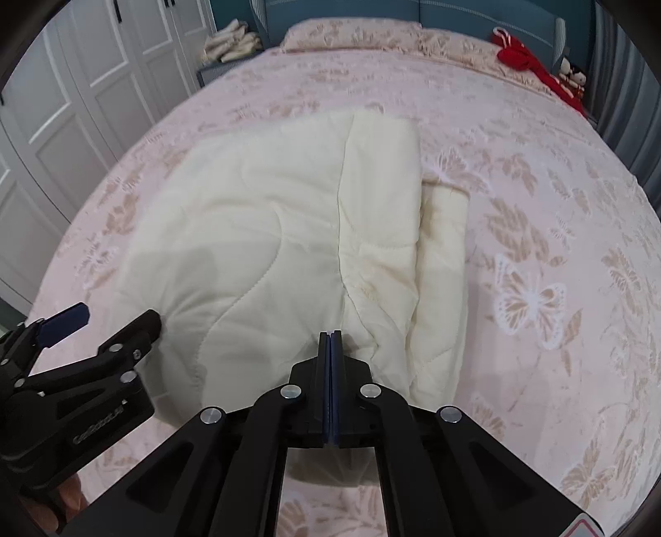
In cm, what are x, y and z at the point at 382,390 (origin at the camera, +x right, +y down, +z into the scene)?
(1.6, 3.6, 7.5)

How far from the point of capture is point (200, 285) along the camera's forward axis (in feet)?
0.404

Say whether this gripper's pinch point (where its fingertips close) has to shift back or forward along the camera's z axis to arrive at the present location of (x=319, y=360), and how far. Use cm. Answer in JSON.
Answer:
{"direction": "back", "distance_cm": 3.7}

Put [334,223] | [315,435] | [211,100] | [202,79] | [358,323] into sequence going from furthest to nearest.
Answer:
[202,79] > [211,100] > [334,223] > [358,323] > [315,435]

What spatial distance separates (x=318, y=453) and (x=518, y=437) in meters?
0.189

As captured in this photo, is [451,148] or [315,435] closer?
[315,435]

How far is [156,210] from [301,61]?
95.8cm

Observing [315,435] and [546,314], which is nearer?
[315,435]

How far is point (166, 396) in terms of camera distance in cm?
10.9

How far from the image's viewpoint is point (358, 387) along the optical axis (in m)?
0.081

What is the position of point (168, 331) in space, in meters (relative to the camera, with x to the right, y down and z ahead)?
(-0.089, 0.029, 0.117)

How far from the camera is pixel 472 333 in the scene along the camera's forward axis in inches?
7.90

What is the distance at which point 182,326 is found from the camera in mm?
116

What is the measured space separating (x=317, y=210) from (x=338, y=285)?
0.047 metres

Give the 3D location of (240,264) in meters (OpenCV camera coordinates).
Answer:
(-0.047, -0.007, 0.126)

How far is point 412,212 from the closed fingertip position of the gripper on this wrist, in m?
0.088

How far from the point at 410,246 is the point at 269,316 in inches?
3.23

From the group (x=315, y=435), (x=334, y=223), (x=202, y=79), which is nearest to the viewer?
(x=315, y=435)

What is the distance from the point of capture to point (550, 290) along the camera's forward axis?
0.211 meters

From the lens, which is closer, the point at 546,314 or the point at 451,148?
the point at 546,314

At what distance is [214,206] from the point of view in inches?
5.76

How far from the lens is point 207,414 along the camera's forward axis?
61mm

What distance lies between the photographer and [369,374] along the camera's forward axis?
88 millimetres

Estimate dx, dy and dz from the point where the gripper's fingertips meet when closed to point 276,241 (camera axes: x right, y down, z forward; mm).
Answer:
(-30, -56, 3)

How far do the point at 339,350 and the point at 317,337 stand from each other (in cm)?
1.8

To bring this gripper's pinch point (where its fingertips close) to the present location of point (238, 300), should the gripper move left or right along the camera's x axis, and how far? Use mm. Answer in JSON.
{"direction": "left", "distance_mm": 46}
